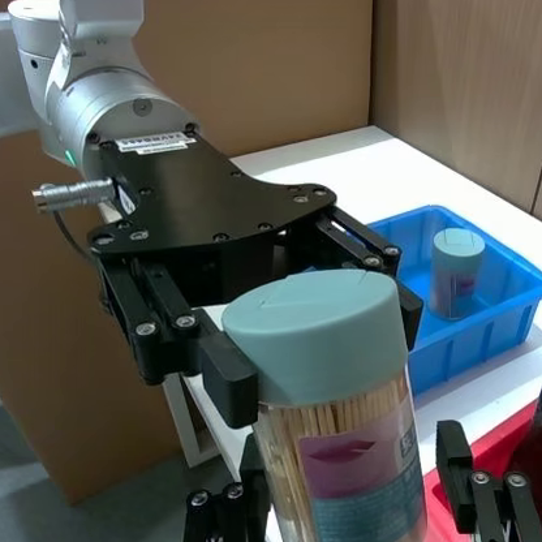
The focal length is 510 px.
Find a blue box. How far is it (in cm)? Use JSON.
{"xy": [512, 284], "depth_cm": 50.5}
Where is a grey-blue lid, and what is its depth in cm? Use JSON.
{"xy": [322, 332], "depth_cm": 12.3}
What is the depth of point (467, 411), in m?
0.442
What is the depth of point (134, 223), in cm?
16.8
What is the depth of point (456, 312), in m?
0.519
